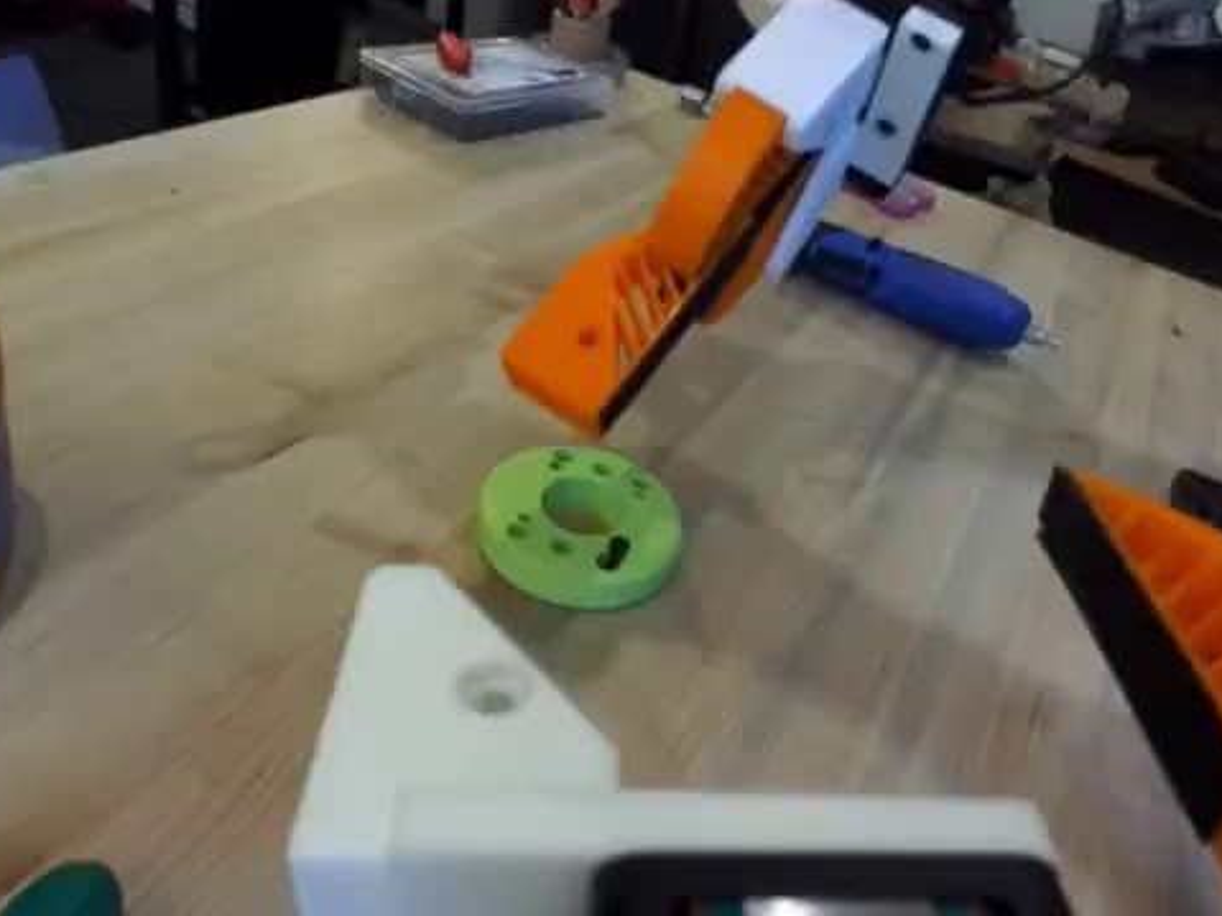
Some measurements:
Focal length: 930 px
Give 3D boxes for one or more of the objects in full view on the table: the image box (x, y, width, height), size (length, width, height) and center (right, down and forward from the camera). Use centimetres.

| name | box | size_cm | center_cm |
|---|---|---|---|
| green round disc | [480, 447, 204, 163] | [8.4, 8.3, 2.1] | [-1.6, 3.3, 39.7] |

